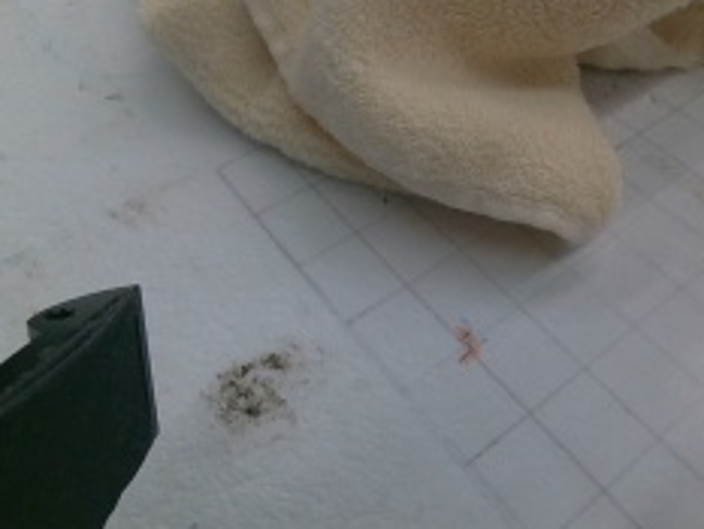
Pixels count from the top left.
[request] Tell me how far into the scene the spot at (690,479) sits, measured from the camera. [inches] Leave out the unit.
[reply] 5.6
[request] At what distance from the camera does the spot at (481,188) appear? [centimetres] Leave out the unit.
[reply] 16.9
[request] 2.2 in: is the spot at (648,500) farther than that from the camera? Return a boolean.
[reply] True
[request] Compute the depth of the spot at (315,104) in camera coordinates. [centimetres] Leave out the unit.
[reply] 18.3
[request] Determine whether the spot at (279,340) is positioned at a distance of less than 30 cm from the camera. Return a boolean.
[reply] True
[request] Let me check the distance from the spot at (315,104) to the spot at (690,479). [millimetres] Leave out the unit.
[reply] 134
